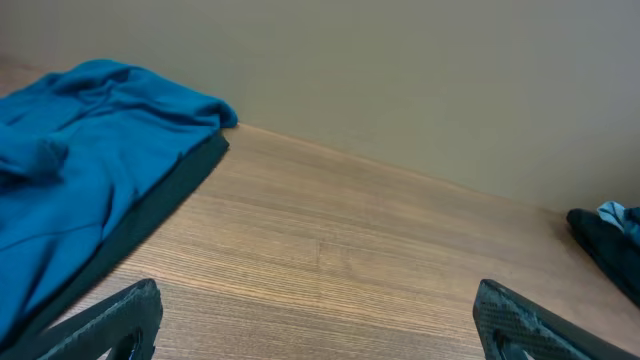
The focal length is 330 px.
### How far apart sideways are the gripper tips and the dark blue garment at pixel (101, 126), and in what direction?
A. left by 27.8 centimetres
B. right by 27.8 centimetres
A.

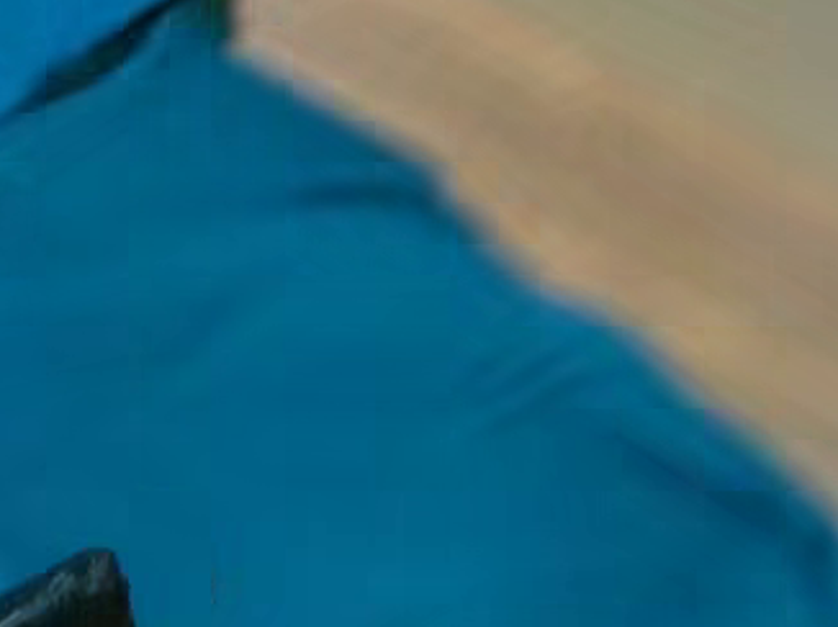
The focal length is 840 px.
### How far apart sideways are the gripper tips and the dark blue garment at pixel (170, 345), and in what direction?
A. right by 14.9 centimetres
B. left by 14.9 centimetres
B.

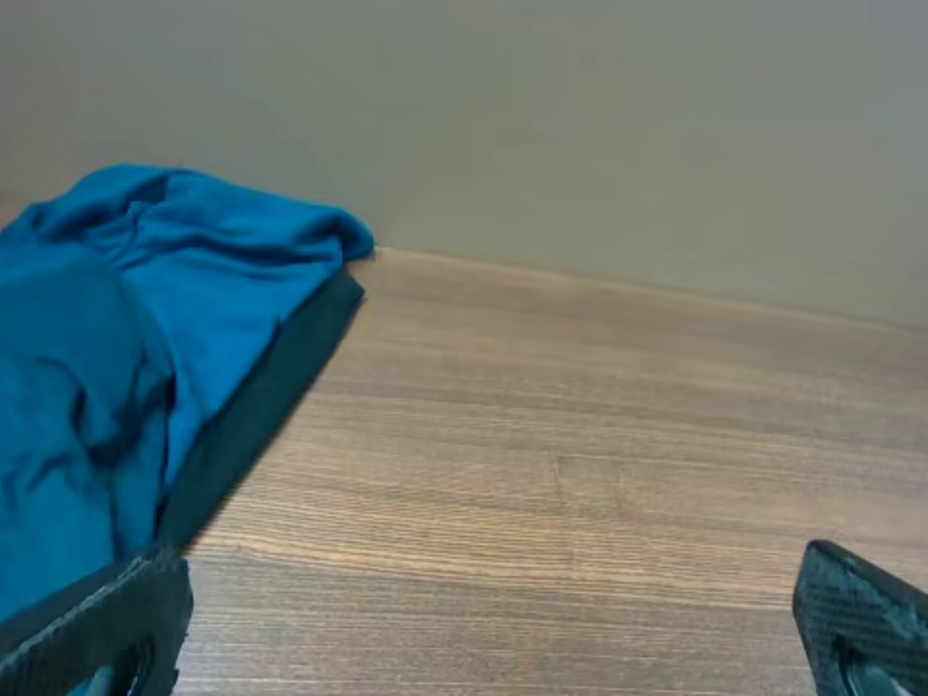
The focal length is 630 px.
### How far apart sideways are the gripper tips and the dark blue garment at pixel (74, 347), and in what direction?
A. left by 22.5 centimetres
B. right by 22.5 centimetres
A.

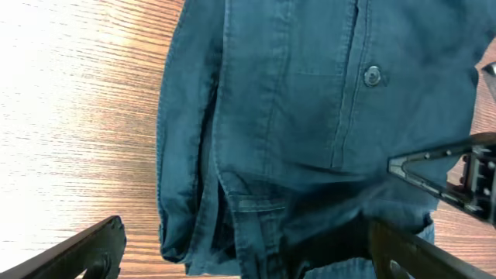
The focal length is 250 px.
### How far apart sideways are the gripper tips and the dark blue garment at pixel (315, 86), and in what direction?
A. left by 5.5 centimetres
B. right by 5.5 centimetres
B.

